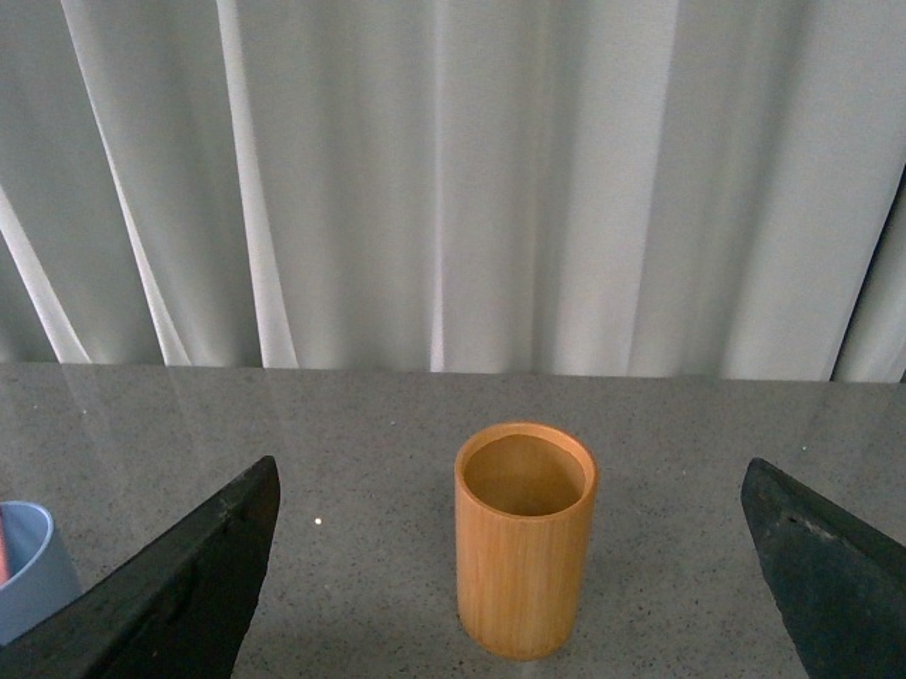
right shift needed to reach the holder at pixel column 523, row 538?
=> Yes
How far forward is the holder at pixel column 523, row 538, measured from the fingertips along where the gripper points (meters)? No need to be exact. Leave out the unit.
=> 0.13
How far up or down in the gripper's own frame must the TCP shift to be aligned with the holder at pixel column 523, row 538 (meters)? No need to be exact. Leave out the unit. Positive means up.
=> -0.17
